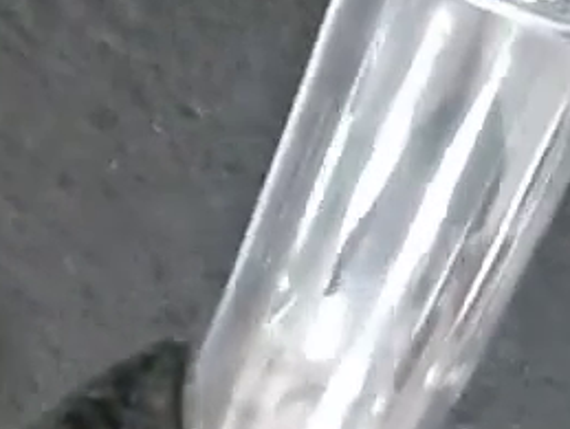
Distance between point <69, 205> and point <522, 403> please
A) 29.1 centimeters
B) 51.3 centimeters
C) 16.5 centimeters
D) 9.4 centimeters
D)
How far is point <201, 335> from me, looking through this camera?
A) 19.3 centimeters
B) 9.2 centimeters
A)
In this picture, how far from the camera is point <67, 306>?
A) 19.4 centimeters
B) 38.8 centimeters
A)
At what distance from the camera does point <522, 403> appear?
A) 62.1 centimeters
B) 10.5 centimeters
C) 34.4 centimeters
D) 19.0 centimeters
D)
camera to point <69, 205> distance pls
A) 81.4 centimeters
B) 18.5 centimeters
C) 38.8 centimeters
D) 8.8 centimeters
B)
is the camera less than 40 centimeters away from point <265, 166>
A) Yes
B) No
A)
